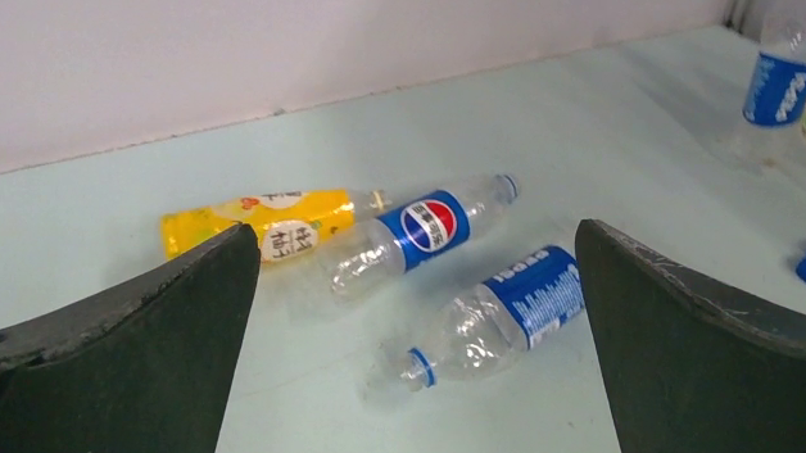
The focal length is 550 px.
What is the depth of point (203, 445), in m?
0.114
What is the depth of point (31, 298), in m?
0.508
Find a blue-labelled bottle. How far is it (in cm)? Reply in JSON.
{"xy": [800, 26], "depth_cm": 52.3}
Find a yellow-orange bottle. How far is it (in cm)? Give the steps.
Position in the image: (294, 218)
Edge pixels: (272, 194), (280, 259)
Size in pixels = √((280 − 272)² + (259 − 194)²) = 65 px
Actual size ≈ 6.0 cm
Depth = focal length × actual size ÷ size in pixels = 550 × 6.0 ÷ 65 = 50.8 cm
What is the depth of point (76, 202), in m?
0.618
